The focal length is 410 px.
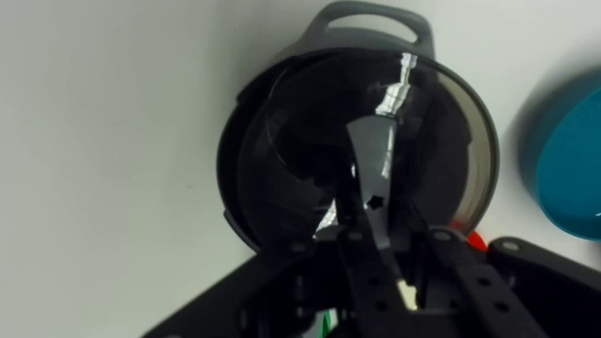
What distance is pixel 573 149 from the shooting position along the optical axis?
26.6 centimetres

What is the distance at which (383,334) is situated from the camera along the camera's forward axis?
7.8 cm

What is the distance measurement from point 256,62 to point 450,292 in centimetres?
18.9

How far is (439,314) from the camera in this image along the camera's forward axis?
96 mm

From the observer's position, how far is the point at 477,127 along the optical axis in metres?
0.172

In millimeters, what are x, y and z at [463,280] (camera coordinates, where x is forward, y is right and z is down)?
(98, 39, 27)

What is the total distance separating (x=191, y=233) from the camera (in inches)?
12.19

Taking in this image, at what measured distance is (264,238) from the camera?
19.4 centimetres

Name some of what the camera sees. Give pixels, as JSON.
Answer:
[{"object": "see-through lid", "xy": [318, 134]}]

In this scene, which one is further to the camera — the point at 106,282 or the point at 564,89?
the point at 106,282

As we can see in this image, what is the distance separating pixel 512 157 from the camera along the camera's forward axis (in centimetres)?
27.3

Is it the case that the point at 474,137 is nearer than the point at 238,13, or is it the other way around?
the point at 474,137

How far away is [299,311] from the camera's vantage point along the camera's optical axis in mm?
122

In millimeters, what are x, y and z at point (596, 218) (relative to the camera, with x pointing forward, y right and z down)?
(284, 206, 34)

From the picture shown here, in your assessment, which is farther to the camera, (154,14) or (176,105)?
(176,105)

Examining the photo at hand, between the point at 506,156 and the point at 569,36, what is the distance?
0.080m

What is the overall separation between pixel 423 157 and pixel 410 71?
0.124 feet

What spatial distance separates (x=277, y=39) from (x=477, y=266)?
0.601ft
